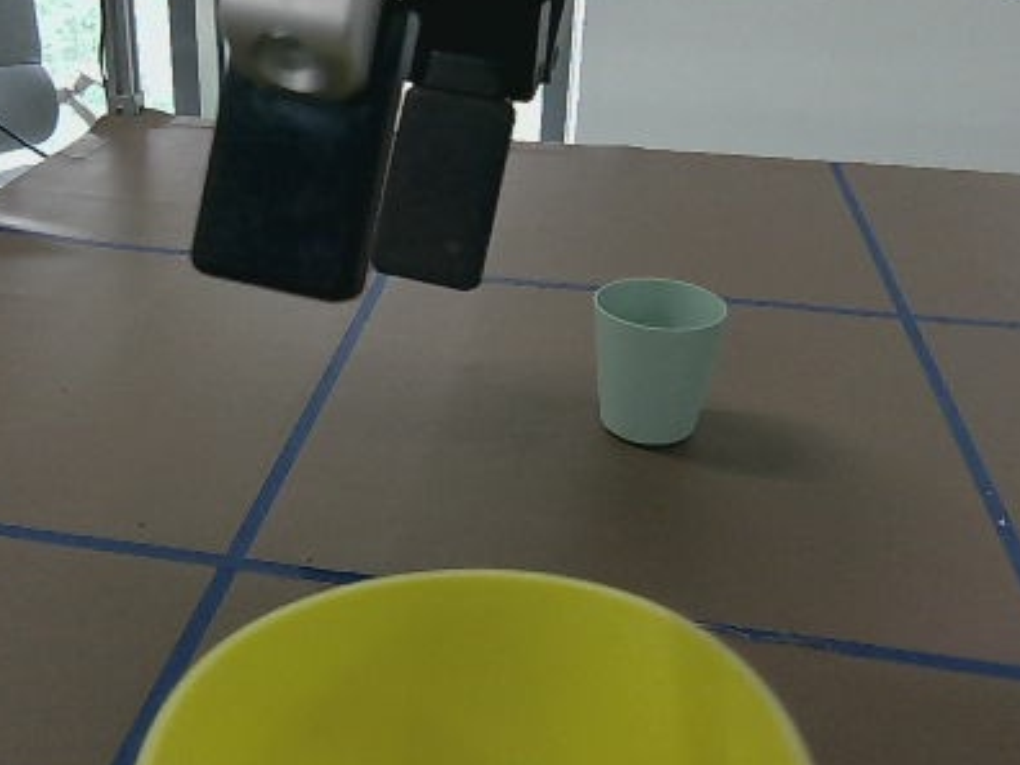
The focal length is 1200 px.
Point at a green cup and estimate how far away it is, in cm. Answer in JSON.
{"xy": [658, 330], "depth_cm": 68.6}
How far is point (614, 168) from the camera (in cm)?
122.9
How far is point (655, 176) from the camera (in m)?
1.205
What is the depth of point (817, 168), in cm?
124.0
